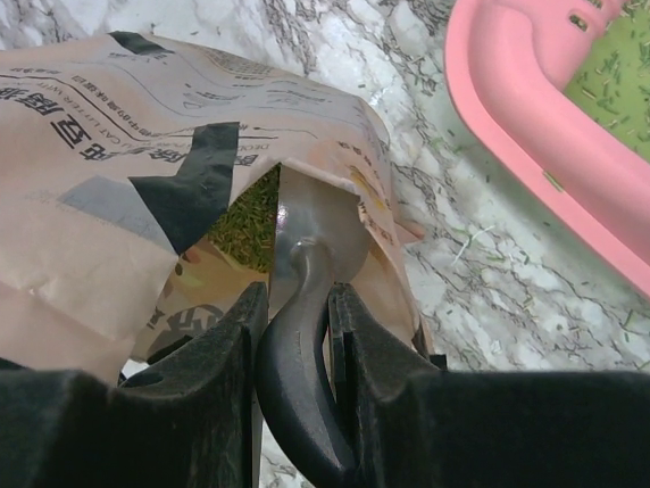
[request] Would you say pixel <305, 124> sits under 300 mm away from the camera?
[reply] Yes
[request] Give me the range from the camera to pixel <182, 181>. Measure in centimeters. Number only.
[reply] 13.4
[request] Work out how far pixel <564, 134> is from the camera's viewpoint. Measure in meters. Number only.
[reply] 0.215
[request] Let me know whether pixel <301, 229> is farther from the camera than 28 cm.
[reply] No
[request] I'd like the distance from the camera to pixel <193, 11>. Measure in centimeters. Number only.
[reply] 33.9
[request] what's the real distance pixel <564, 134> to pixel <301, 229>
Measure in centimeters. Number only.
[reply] 14.3
